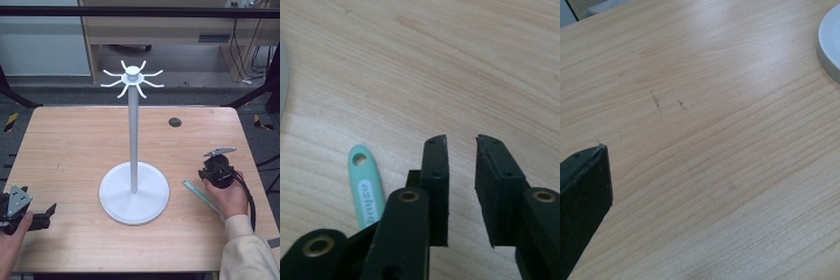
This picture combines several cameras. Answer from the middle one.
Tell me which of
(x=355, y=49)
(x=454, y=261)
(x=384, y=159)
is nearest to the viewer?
(x=454, y=261)

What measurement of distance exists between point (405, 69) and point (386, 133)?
0.154ft

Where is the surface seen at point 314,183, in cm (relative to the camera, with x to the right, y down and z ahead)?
(-5.7, 2.4, 14.4)

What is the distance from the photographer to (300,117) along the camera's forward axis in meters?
0.159

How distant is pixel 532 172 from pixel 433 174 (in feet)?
0.292

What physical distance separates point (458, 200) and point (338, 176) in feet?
0.222

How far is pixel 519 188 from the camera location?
0.072 meters

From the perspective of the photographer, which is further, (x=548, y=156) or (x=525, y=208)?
(x=548, y=156)

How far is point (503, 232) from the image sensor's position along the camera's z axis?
7.6cm

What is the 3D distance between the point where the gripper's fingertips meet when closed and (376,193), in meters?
0.053

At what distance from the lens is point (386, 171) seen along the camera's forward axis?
0.145 m

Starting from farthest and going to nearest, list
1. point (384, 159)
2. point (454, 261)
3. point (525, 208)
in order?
point (384, 159), point (454, 261), point (525, 208)

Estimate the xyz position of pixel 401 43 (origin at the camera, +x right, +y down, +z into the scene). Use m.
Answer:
(-0.012, -0.067, 0.177)

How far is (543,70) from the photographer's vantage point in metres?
0.165

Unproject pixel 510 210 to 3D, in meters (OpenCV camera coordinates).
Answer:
(0.027, 0.021, 0.074)

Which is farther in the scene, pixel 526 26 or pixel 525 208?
pixel 526 26

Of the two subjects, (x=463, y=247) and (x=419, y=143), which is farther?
(x=419, y=143)

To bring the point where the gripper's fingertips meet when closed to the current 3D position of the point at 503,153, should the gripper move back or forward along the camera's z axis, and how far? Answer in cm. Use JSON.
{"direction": "back", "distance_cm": 2.7}

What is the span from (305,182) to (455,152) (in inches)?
3.35

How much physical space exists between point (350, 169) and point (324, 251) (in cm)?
8.8

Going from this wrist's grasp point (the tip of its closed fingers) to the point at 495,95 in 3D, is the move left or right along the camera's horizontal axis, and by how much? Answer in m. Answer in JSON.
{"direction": "right", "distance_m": 0.031}

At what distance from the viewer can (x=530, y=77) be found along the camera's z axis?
164mm

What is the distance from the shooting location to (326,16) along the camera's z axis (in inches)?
7.37

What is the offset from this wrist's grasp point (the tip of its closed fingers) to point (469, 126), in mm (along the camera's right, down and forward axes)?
(12, -15, 42)

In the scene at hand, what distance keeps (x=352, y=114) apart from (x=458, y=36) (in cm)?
9.2

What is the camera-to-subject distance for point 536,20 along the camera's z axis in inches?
7.12

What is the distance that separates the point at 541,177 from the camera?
0.140 metres
